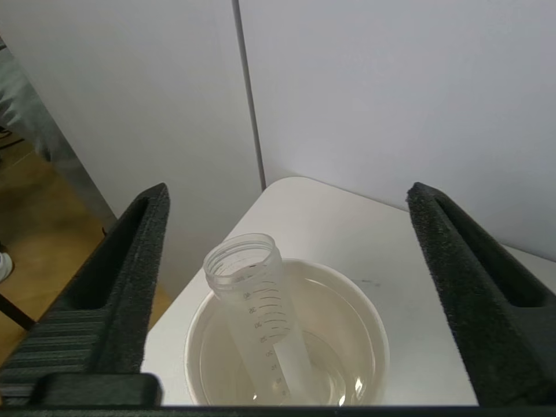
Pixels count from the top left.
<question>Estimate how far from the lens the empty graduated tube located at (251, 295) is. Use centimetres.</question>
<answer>18.9</answer>
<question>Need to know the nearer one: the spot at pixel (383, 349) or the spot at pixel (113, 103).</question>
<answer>spot at pixel (383, 349)</answer>
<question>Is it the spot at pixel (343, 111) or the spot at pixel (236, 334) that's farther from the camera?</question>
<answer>spot at pixel (343, 111)</answer>
